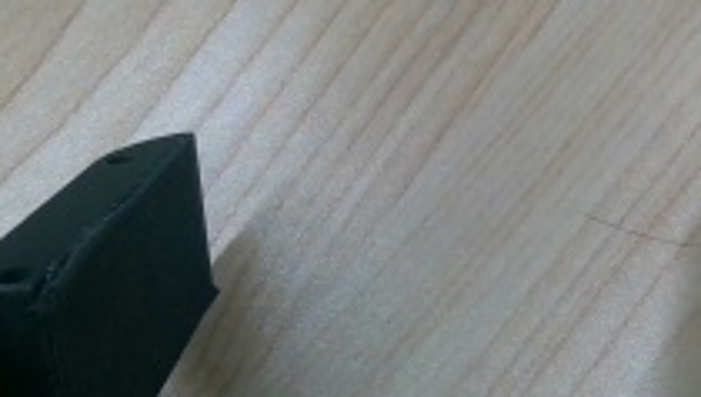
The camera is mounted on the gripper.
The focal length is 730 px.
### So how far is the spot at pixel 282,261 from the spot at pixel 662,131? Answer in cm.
It comes to 6.2 cm.

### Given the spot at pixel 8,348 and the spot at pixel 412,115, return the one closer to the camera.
Looks like the spot at pixel 8,348.

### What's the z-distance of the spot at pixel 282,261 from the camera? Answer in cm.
About 10.7 cm.

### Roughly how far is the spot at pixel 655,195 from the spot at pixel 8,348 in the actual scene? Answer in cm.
About 8.5 cm, straight-line.

